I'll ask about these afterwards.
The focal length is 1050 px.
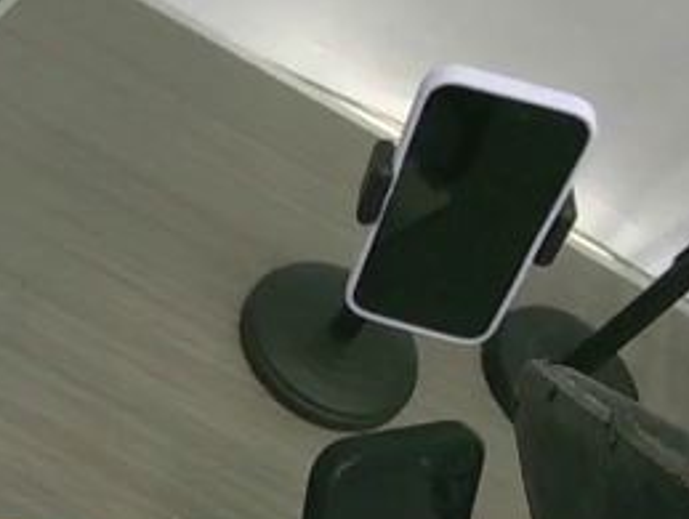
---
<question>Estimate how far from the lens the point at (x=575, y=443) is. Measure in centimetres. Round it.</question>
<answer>13 centimeters</answer>
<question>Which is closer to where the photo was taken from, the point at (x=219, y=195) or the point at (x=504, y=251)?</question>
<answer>The point at (x=504, y=251)</answer>
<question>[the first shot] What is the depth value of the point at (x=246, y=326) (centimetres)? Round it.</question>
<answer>59 centimeters</answer>
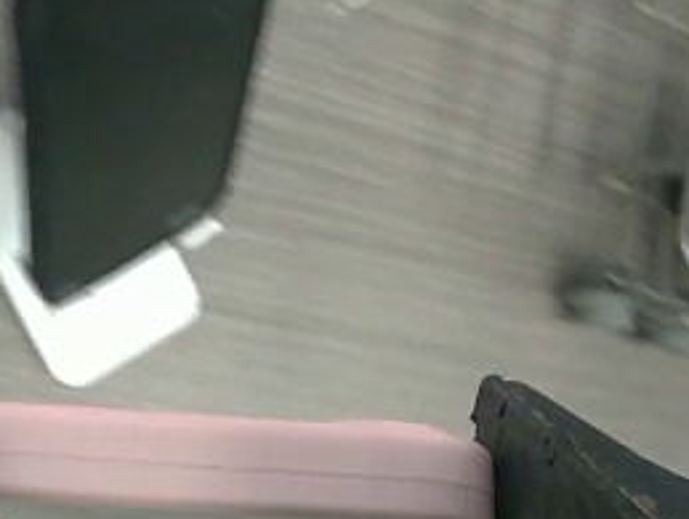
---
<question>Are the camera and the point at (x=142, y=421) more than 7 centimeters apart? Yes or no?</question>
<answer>Yes</answer>
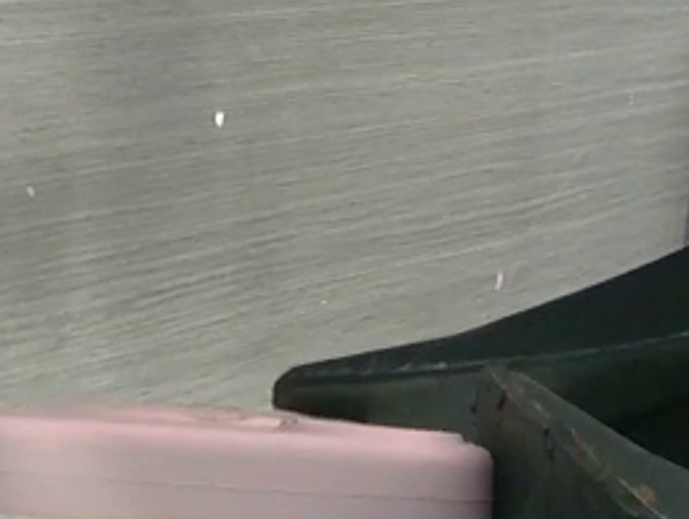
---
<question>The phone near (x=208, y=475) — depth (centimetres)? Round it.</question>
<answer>12 centimeters</answer>
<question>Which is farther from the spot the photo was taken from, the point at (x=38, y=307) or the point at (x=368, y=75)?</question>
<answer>The point at (x=368, y=75)</answer>
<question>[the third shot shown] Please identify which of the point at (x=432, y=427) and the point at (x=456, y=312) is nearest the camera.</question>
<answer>The point at (x=432, y=427)</answer>
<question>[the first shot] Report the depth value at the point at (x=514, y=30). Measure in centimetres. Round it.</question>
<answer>75 centimeters</answer>
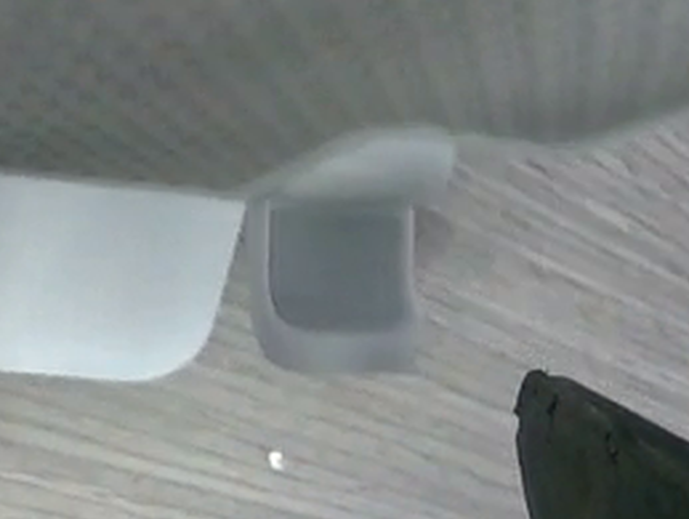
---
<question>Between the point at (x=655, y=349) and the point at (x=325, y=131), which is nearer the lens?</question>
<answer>The point at (x=325, y=131)</answer>
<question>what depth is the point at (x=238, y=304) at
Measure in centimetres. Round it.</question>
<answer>16 centimeters</answer>
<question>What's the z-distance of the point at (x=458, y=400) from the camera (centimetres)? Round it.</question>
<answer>18 centimeters</answer>
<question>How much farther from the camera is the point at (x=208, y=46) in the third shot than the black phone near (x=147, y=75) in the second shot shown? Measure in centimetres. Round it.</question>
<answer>12 centimeters</answer>
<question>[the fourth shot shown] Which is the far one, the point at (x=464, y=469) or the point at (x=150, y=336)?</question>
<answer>The point at (x=464, y=469)</answer>
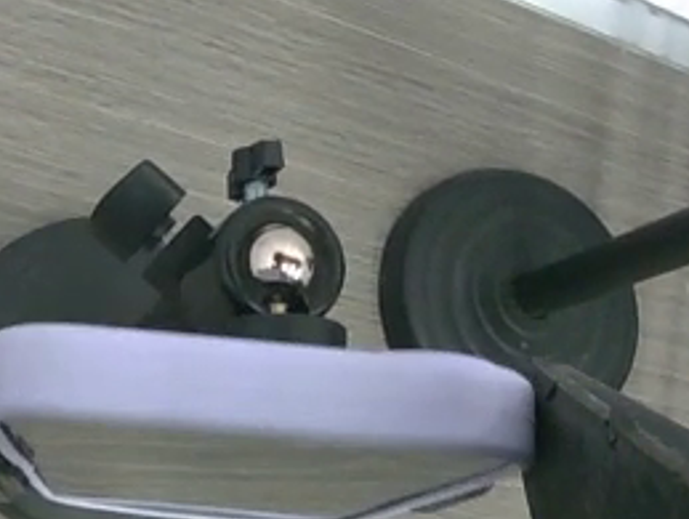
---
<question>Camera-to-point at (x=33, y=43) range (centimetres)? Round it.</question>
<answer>38 centimeters</answer>
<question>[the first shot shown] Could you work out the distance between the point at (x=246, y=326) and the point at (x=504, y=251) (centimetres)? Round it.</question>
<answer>17 centimeters</answer>
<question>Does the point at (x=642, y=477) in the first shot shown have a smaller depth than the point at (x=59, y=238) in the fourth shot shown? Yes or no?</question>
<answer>Yes</answer>
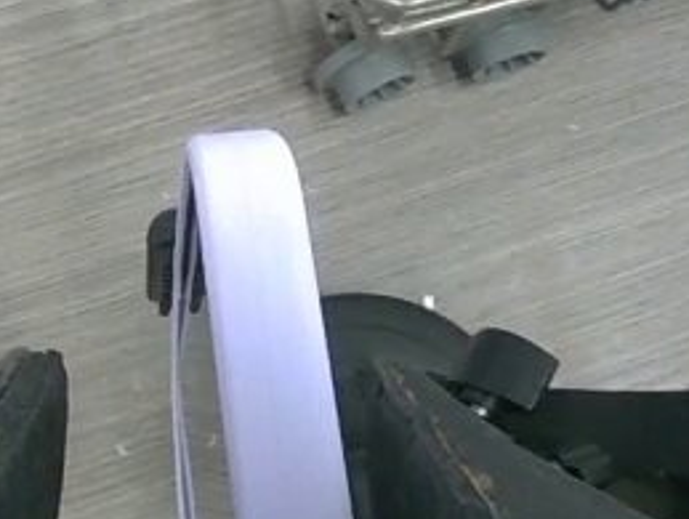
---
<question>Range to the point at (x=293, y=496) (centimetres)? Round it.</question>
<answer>13 centimeters</answer>
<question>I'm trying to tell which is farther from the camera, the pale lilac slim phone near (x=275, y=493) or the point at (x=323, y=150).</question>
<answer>The point at (x=323, y=150)</answer>
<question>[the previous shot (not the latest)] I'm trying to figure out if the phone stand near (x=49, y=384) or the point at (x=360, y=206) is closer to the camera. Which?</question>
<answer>The phone stand near (x=49, y=384)</answer>
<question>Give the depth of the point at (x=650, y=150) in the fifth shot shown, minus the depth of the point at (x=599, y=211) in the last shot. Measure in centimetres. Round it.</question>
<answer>11 centimeters</answer>
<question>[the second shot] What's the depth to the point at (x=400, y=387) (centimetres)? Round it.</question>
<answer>47 centimeters</answer>
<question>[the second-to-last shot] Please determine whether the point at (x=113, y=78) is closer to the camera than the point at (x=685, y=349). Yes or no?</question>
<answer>Yes</answer>
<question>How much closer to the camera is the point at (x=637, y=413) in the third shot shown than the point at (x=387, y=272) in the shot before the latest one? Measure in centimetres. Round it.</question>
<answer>18 centimeters</answer>
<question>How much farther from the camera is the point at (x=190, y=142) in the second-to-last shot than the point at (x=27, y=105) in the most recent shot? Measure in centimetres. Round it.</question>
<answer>5 centimeters</answer>
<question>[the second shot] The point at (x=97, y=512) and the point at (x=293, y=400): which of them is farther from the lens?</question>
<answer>The point at (x=293, y=400)</answer>
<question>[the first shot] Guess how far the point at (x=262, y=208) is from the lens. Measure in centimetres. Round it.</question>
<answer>67 centimeters</answer>
